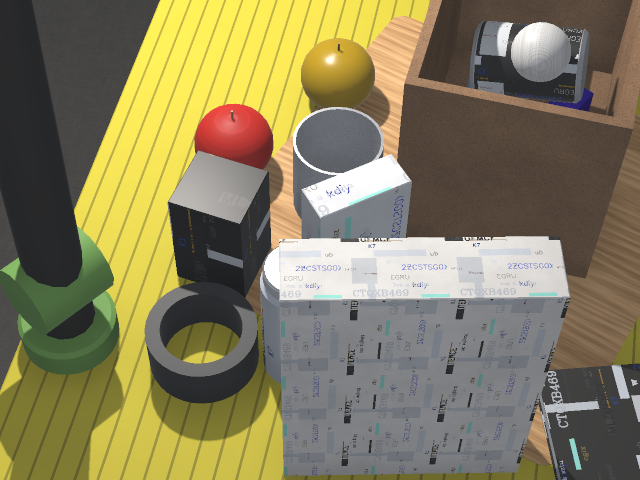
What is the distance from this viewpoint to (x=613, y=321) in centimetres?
119.5

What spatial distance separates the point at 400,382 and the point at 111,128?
528 millimetres

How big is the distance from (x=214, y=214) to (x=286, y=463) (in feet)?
0.763

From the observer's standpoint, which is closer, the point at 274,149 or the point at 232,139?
the point at 232,139

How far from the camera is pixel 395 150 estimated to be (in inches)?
52.16

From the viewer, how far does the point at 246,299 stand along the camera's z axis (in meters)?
1.205

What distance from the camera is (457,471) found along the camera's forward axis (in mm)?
1091

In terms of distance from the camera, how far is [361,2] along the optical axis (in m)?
1.467

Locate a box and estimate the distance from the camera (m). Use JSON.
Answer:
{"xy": [415, 351], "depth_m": 0.930}

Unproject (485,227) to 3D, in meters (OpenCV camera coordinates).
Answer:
(0.162, -0.012, 1.205)

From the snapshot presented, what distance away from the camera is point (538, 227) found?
46.59 inches

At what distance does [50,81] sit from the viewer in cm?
227.4

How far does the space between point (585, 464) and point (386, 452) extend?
178mm

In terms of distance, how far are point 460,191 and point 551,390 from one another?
0.205 metres

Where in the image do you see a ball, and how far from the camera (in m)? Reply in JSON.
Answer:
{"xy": [540, 52], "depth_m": 1.151}

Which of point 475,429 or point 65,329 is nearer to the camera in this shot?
point 475,429

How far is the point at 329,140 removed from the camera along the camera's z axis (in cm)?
127.1

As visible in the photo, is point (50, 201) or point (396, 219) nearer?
point (50, 201)

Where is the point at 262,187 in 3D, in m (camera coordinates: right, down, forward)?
(-0.054, -0.049, 1.146)
